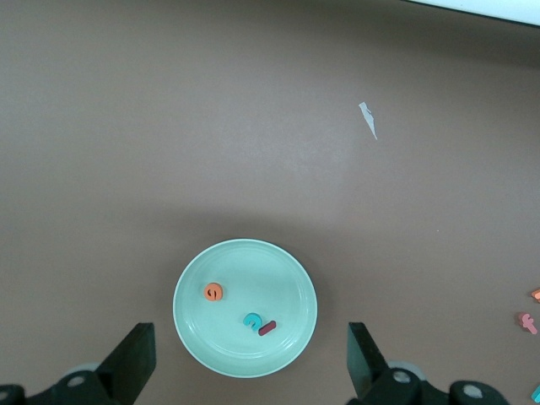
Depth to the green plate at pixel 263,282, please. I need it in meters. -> About 0.463 meters.
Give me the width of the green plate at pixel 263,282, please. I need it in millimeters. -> About 197 millimeters.
